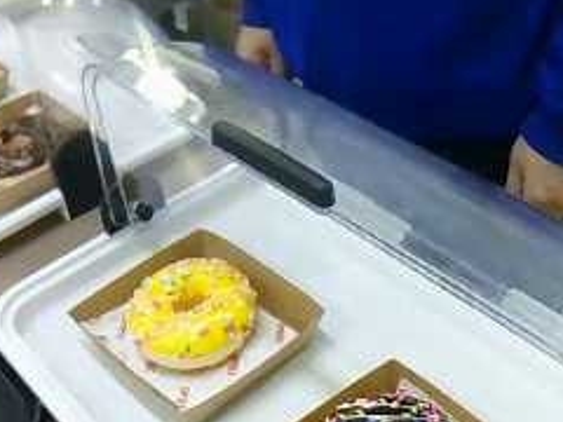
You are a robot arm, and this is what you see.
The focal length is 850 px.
Operator: Edge to edge, how wide is the yellow donut at (191, 312)?
a) 0.092 m b) 0.198 m c) 0.290 m d) 0.135 m
Robot: a) 0.092 m
Operator: What is the depth value of the yellow donut at (191, 312)?
a) 1.048 m b) 0.586 m c) 0.327 m
Robot: b) 0.586 m
Operator: What is the distance between the camera and the small brown cardboard tray at (195, 395)?
a) 0.565 m b) 1.126 m c) 2.244 m d) 0.284 m
Robot: a) 0.565 m
